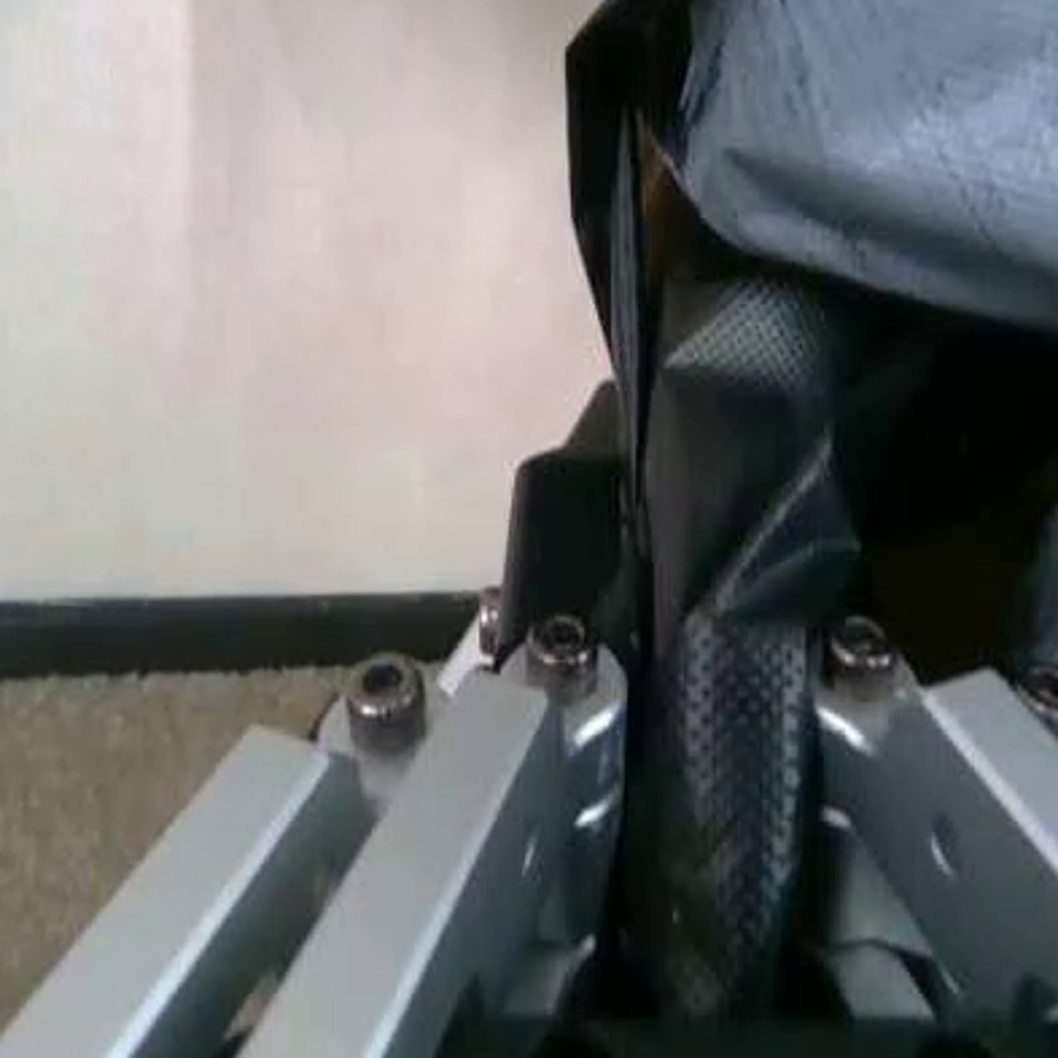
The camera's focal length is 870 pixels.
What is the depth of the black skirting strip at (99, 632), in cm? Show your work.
Real size ≈ 3.8 cm
Edges: (99, 600), (101, 670)
Apparent size = √((101 − 99)² + (670 − 600)²) = 70 px
Distance = focal length × real size ÷ apparent size = 870 × 3.8 ÷ 70 = 47.2 cm
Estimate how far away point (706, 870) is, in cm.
9.0
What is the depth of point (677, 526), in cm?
9.6
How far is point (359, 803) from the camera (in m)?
0.082
